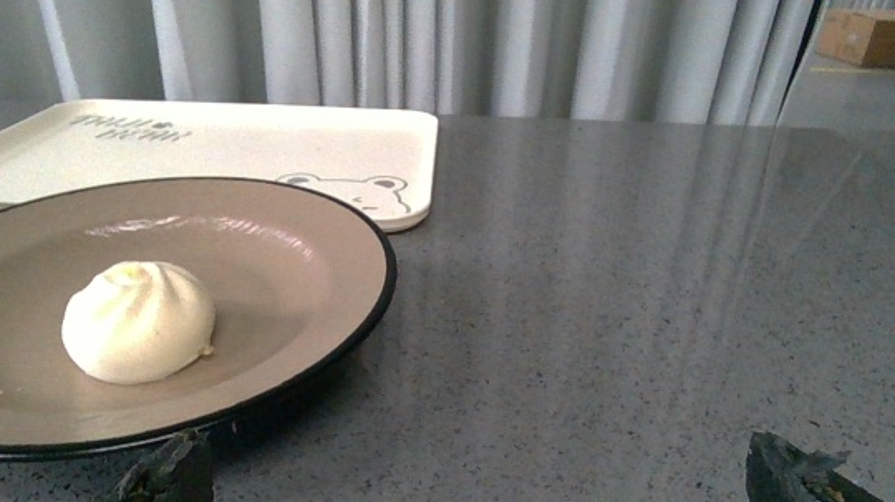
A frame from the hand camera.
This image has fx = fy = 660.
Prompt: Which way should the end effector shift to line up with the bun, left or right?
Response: left

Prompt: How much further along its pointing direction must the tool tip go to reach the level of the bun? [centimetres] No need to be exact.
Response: 14 centimetres

